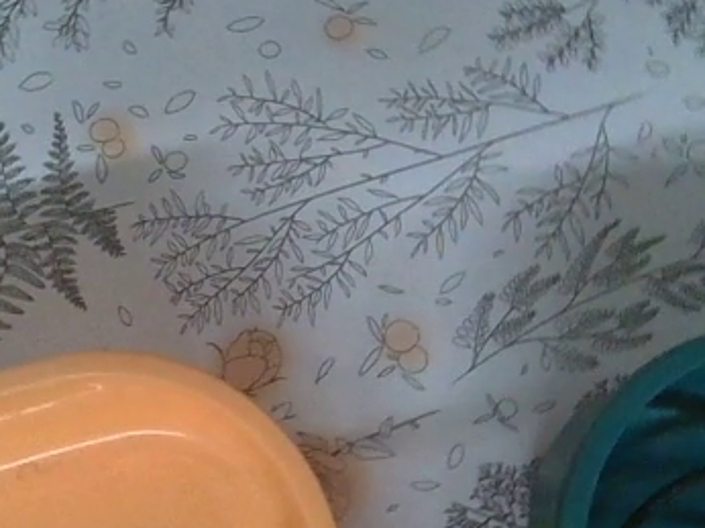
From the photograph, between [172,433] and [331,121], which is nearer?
[172,433]

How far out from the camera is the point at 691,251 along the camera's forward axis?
24.6 centimetres

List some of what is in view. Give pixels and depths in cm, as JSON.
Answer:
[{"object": "orange plastic tub", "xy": [27, 522], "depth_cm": 21.0}]

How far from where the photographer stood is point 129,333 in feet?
0.749

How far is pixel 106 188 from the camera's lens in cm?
23.6

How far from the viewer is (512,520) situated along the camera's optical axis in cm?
22.7

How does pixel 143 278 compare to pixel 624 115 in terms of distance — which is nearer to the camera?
pixel 143 278

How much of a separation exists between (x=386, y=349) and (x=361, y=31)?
0.098m

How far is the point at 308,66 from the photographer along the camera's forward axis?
24.8cm

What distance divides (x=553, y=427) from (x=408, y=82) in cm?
11.1

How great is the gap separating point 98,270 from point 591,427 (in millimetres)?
143

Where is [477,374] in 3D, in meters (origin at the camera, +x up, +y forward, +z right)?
(-0.032, 0.234, 0.036)

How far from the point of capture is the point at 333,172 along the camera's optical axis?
0.242 metres

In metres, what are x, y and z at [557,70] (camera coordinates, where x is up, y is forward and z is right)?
(0.059, 0.254, 0.062)

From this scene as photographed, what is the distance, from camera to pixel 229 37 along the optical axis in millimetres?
248

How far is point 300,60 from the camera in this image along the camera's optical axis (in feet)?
0.815

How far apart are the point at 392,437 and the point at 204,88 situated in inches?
4.68
